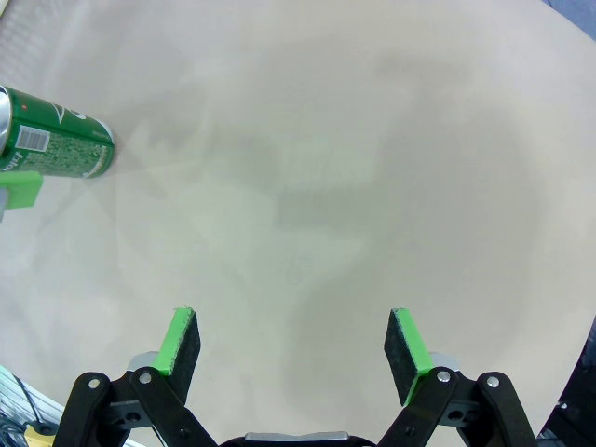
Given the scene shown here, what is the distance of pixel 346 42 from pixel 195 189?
0.176 metres

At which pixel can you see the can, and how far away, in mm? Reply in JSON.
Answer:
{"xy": [59, 145], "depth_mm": 179}

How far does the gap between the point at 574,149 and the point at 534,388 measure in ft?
0.864

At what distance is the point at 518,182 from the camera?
26.0cm

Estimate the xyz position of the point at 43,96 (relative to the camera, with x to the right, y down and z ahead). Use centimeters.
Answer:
(-26.1, -13.7, 25.3)

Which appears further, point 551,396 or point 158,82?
point 551,396

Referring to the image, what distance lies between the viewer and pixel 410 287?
0.270 metres

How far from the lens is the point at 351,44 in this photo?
0.819 feet

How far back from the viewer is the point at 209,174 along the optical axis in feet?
0.855

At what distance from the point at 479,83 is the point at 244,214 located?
0.237 metres

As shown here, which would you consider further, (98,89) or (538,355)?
(538,355)

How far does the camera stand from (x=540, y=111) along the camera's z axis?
0.829ft

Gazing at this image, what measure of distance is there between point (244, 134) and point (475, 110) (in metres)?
0.200

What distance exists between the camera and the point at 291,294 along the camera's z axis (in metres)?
0.270

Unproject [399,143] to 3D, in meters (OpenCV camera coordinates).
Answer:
(0.082, -0.070, 0.258)

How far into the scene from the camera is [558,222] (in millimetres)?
263

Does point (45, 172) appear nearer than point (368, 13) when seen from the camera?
Yes

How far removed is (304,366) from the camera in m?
0.277
